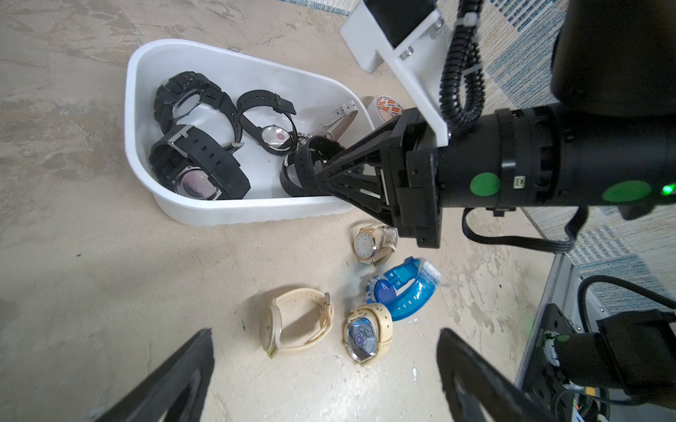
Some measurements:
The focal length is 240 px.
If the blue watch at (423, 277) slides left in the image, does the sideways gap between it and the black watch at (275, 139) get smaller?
yes

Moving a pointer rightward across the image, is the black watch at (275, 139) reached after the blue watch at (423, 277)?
no

